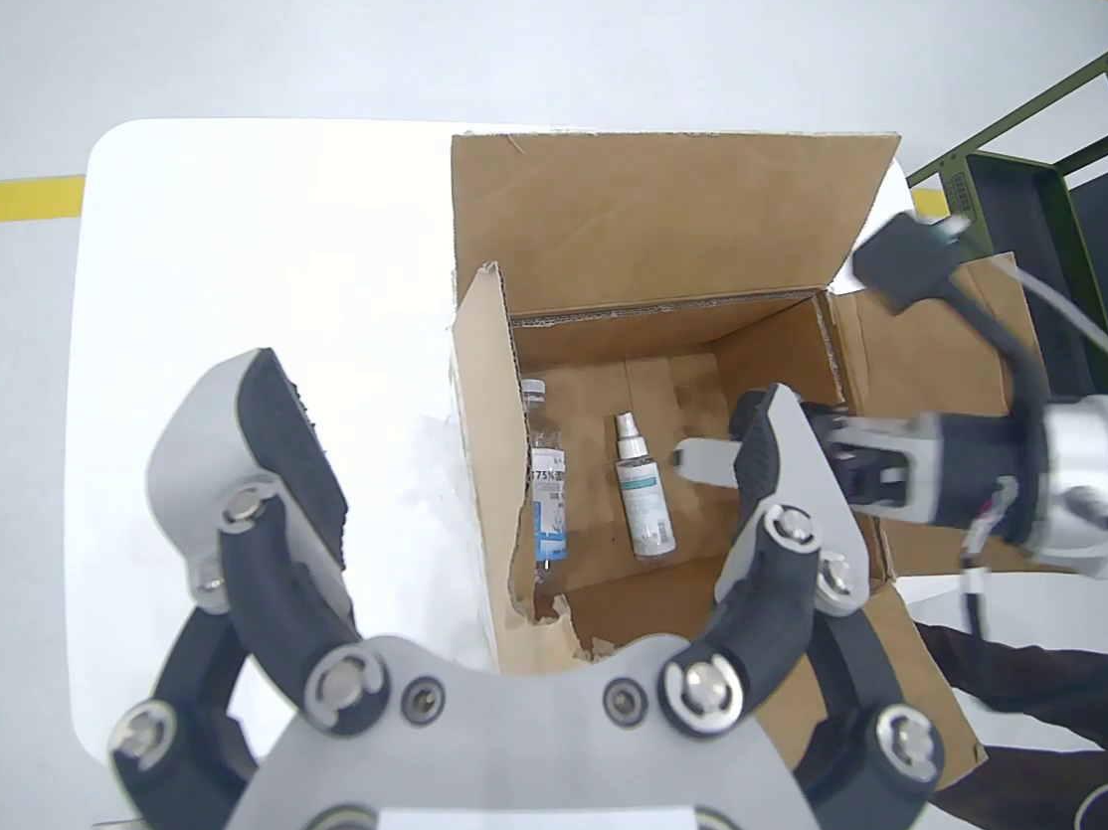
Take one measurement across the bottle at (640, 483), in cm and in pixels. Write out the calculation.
Physical span ≈ 13.8 cm
Opposite edges: (625, 412), (656, 557)
Apparent span = √((656 − 625)² + (557 − 412)²) = 148 px
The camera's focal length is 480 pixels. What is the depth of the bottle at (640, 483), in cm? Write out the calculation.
Distance = focal length × physical span / apparent span = 480 × 13.8 / 148 = 44.8 cm
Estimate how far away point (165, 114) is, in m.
1.069
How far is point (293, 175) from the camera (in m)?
0.476
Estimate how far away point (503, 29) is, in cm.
132.7
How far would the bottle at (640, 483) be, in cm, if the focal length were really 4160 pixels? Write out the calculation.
Distance = focal length × physical span / apparent span = 4160 × 13.8 / 148 = 387.9 cm
